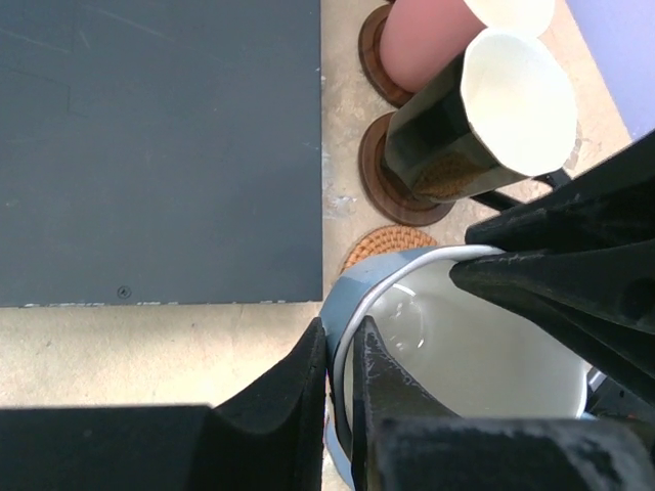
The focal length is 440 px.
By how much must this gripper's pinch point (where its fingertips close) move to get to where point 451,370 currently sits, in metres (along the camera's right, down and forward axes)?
(0.044, 0.024, 0.025)

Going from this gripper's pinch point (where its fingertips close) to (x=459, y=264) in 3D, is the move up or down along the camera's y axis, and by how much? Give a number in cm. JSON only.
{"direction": "up", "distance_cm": 2.0}

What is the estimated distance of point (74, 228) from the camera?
0.700 ft

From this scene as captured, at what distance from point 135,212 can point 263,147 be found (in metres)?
0.074

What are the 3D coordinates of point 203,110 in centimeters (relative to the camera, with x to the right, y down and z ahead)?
(-6.6, -7.2, 24.2)

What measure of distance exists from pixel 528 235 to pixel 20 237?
0.689 feet

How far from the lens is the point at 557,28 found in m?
0.424

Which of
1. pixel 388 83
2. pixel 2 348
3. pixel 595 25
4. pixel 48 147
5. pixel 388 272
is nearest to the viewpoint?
pixel 388 272

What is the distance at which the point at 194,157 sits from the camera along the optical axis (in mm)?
237

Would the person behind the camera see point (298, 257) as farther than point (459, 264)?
Yes

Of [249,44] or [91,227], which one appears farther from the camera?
[249,44]

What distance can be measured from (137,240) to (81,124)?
61 millimetres

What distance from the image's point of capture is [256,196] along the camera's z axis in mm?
245

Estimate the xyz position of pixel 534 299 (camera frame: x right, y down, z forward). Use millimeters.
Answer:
(58, 15, 119)

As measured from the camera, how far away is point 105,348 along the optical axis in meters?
0.250

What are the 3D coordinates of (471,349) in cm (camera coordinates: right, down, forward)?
(5.8, 4.2, 17.1)

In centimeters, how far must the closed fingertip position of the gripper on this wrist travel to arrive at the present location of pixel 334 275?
15.4

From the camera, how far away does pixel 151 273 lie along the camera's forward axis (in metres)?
0.222

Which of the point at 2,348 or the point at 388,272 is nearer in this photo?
the point at 388,272

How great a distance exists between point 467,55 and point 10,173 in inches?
8.65

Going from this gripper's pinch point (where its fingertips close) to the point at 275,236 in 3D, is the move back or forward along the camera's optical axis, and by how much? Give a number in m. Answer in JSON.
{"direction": "forward", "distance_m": 0.098}

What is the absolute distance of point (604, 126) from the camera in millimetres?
432

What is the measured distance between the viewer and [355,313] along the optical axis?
0.408 ft

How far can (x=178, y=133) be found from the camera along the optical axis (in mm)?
236

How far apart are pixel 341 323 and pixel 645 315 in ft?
0.252

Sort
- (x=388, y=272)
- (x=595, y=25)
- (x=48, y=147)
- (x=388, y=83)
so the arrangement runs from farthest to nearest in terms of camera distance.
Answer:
(x=595, y=25), (x=388, y=83), (x=48, y=147), (x=388, y=272)

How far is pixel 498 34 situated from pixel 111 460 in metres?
0.254
